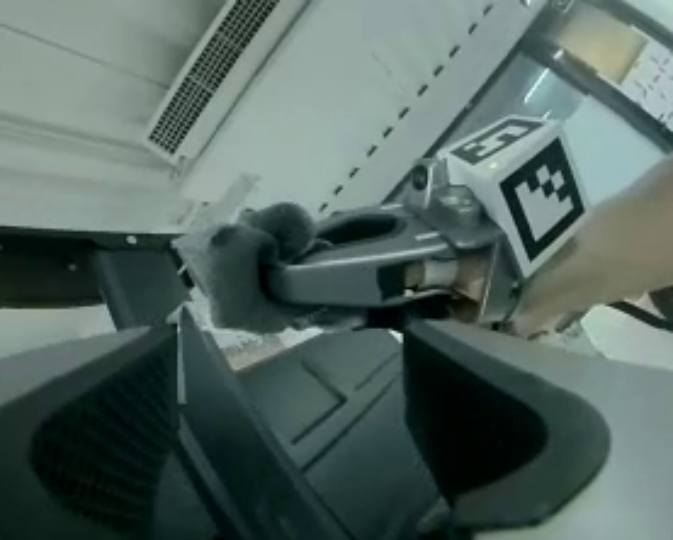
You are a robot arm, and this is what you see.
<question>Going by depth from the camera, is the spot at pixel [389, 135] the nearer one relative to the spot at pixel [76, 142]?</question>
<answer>No</answer>
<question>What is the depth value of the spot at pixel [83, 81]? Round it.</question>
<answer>3 ft</answer>
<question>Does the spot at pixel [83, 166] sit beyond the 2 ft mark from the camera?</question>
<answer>Yes</answer>
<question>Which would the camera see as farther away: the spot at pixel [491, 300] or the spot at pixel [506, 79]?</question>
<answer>The spot at pixel [506, 79]</answer>
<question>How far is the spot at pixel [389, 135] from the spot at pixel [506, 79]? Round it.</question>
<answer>5 ft</answer>
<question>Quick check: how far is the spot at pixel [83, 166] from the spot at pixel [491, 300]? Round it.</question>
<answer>6 ft</answer>
